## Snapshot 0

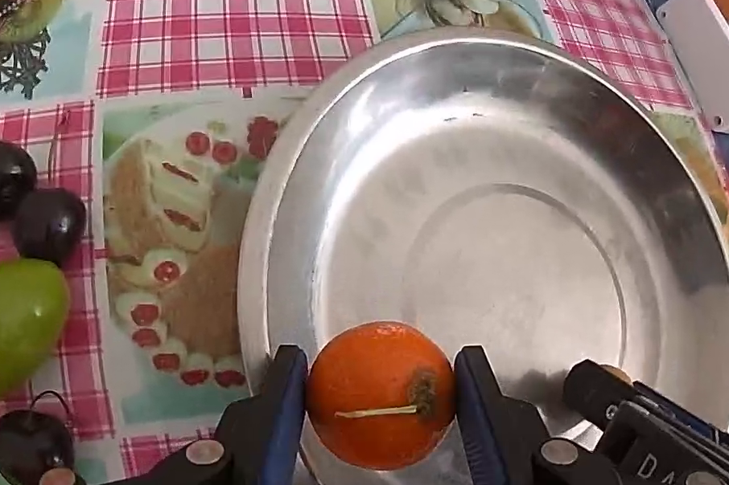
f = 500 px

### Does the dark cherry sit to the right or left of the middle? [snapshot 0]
Left.

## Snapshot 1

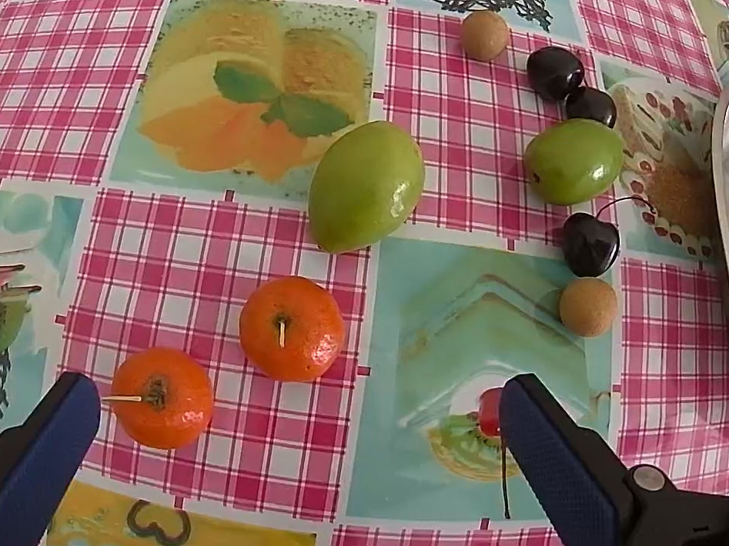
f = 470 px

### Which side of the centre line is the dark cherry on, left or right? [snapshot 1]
Right.

